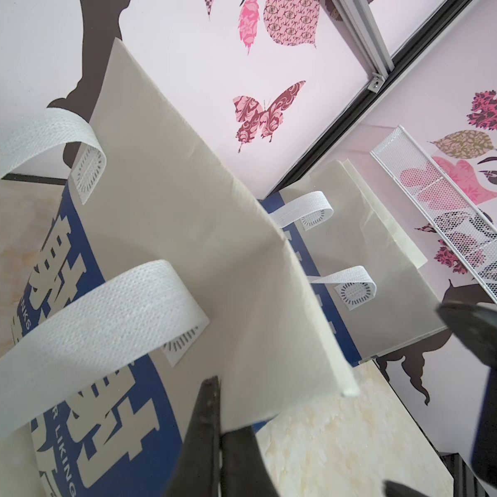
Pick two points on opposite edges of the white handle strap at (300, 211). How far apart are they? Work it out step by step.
True size ≈ 3.7 cm
Opposite edges: (294, 199), (309, 228)
Size in pixels = √((309 - 294)² + (228 - 199)²) = 33 px
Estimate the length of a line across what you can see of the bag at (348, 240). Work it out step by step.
True size ≈ 19.6 cm
Opposite edges: (310, 171), (405, 344)
Size in pixels = √((405 - 310)² + (344 - 171)²) = 197 px
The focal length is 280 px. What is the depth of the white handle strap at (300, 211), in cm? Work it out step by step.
Distance from the camera = focal length · true size / size in pixels = 280 · 3.7 / 33 = 31.4 cm
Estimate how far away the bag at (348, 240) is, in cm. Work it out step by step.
Distance from the camera = focal length · true size / size in pixels = 280 · 19.6 / 197 = 27.9 cm
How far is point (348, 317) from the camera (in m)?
0.270
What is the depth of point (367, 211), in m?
0.293
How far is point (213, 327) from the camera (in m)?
0.107
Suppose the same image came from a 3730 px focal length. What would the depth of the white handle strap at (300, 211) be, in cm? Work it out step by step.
Distance from the camera = focal length · true size / size in pixels = 3730 · 3.7 / 33 = 418.2 cm
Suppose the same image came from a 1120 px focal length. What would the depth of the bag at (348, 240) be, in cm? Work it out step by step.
Distance from the camera = focal length · true size / size in pixels = 1120 · 19.6 / 197 = 111.4 cm
